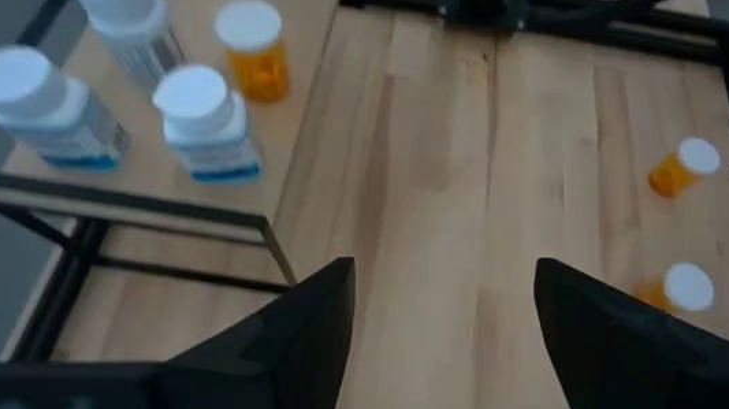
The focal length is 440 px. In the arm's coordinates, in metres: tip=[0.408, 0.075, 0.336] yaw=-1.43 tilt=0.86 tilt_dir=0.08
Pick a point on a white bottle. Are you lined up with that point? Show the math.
White bottle: pixel (48, 110)
Where the gripper would land, going straight down: (396, 406)
Offset right in the image ≈ -0.219 m
Offset up in the image ≈ 0.138 m
Image right, in the arm's axes = (cos(yaw), sin(yaw)) = (cos(-1.43), sin(-1.43)) = (0.140, -0.990)
Image up, in the arm's axes = (-sin(yaw), cos(yaw)) = (0.990, 0.140)
Move = offset right * image right + offset up * image up = -0.219 * (0.140, -0.990) + 0.138 * (0.990, 0.140) = (0.106, 0.236) m
Target = tip + move = (0.408, 0.075) + (0.106, 0.236) = (0.514, 0.311) m
Distance to move = sqrt(0.106^2 + 0.236^2) = 0.259 m
Lined up (within 0.02 m)? 0.259 >= 0.02, so no
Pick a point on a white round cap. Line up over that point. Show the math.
White round cap: pixel (249, 18)
Where the gripper would land, going straight down: (396, 406)
Offset right in the image ≈ -0.116 m
Offset up in the image ≈ 0.224 m
Image right, in the arm's axes = (cos(yaw), sin(yaw)) = (cos(-1.43), sin(-1.43)) = (0.140, -0.990)
Image up, in the arm's axes = (-sin(yaw), cos(yaw)) = (0.990, 0.140)
Move = offset right * image right + offset up * image up = -0.116 * (0.140, -0.990) + 0.224 * (0.990, 0.140) = (0.206, 0.146) m
Target = tip + move = (0.408, 0.075) + (0.206, 0.146) = (0.614, 0.221) m
Distance to move = sqrt(0.206^2 + 0.146^2) = 0.252 m
Lined up before the move (within 0.02 m)? 0.252 >= 0.02, so no
